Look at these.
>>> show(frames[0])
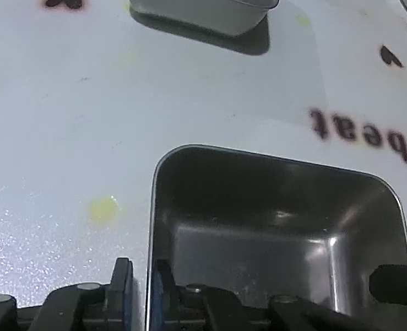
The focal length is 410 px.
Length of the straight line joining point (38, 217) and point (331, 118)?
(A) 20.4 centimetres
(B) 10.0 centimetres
A
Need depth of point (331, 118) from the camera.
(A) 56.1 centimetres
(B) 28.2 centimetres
B
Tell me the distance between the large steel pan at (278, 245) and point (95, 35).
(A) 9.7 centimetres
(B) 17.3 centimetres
B
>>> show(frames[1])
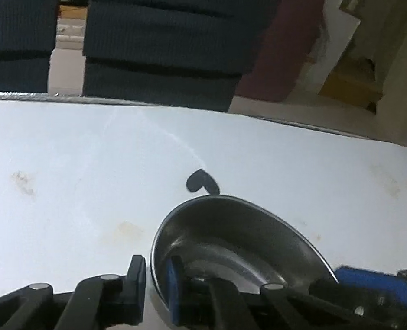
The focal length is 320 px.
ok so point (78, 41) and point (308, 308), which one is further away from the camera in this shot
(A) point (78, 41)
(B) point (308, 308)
A
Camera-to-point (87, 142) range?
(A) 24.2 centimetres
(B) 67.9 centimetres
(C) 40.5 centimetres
A
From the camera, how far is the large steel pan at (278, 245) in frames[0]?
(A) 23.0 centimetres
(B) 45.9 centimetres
A
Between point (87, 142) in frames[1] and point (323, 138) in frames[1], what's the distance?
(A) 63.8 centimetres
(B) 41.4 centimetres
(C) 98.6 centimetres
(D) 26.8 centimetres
D
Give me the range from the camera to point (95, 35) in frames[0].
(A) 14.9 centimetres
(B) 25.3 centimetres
B
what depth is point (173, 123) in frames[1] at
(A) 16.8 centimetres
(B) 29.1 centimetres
B
